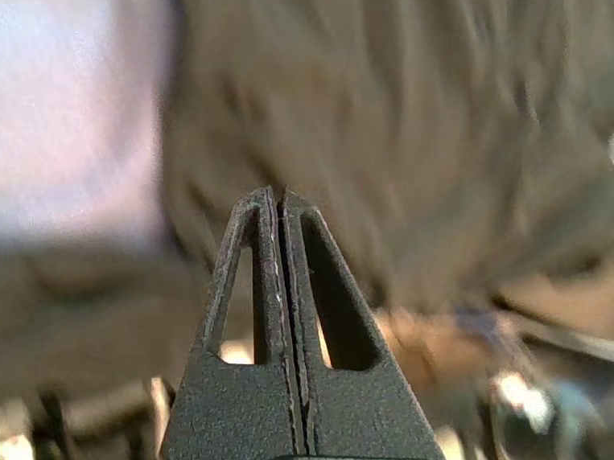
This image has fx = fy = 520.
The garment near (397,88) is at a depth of 0.30 m.
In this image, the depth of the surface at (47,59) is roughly 0.18 m.
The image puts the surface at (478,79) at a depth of 0.34 m.
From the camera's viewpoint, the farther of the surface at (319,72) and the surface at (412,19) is the surface at (412,19).
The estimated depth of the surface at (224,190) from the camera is 0.25 m.
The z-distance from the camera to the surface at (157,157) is 0.22 m.
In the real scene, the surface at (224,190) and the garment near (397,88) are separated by 0.12 m, point to point.
